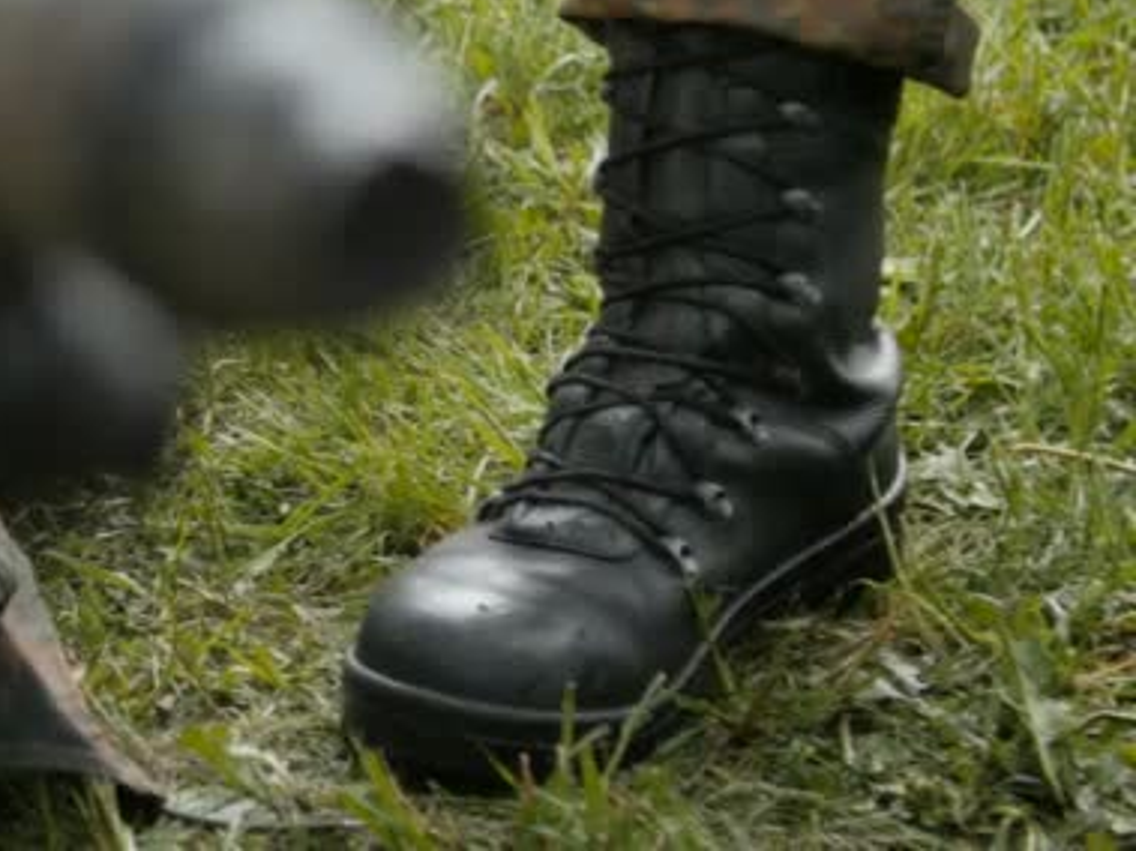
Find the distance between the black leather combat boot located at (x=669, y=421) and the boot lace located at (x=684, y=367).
0.02 m.
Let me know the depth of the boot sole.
1.32 m.
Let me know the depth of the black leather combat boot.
1.39 m.
